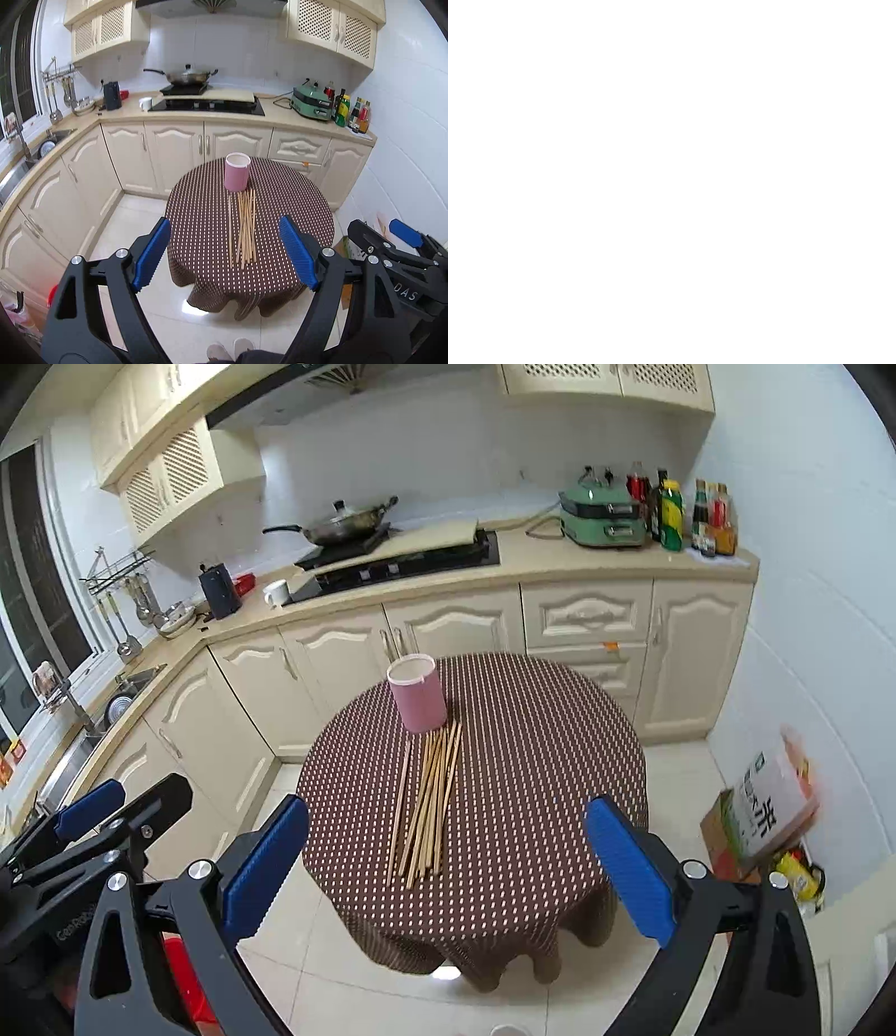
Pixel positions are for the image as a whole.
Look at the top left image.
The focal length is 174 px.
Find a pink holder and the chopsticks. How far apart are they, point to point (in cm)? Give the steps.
Pink holder: at (236, 175), depth ≈ 55.3 cm
Chopsticks: at (245, 227), depth ≈ 47.3 cm
Difference across the image ≈ 14.8 cm
Depth difference = 55.3 - 47.3 = 8.0 cm
Straight-line distance = √(difference across the image² + depth difference²) = √(14.8² + 8.0²) = 16.8 cm
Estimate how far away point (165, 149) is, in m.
1.11
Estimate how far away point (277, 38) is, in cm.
102.7
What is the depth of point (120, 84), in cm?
132.8
